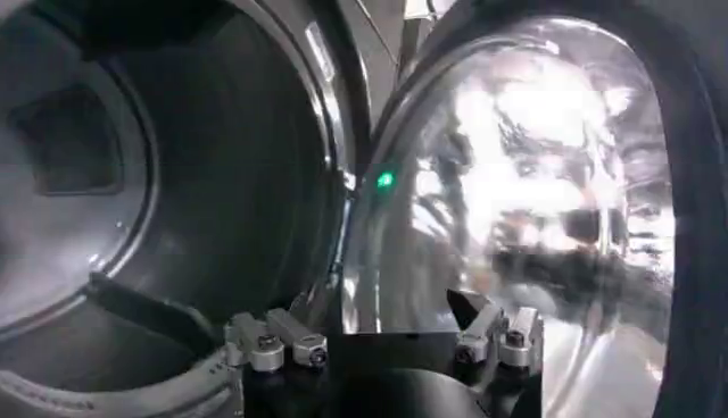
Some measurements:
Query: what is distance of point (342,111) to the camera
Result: 0.559 meters
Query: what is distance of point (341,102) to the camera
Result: 0.552 meters
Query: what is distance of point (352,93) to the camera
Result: 0.559 meters
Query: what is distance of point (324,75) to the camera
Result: 0.512 meters
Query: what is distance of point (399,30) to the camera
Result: 0.674 meters
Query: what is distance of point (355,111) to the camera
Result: 0.576 meters
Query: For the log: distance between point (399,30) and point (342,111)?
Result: 0.234 meters
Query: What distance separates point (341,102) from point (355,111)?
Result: 0.032 meters
